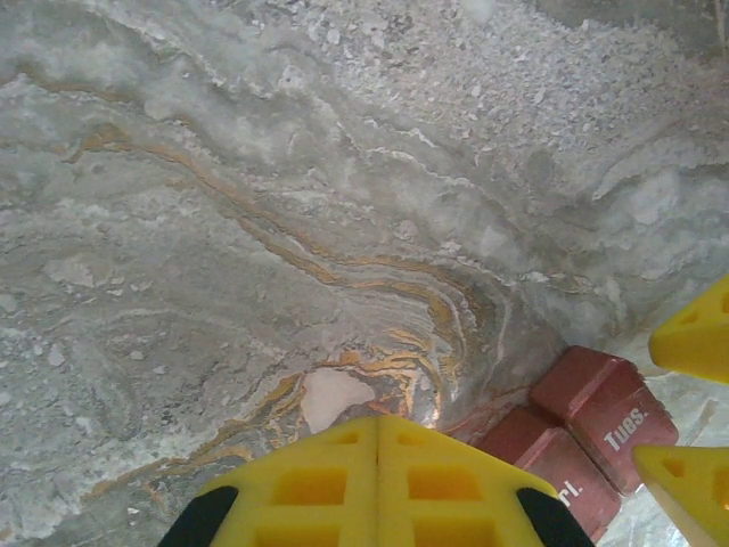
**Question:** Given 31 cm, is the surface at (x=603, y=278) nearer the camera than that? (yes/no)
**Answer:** yes

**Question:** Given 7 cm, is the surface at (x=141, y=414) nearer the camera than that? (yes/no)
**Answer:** no

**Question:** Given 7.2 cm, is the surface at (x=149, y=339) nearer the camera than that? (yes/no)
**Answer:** no

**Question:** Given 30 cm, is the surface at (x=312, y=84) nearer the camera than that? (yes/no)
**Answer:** yes

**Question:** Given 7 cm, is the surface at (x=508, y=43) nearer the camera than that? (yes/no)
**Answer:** no

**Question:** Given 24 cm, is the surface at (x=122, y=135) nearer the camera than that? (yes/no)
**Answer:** yes

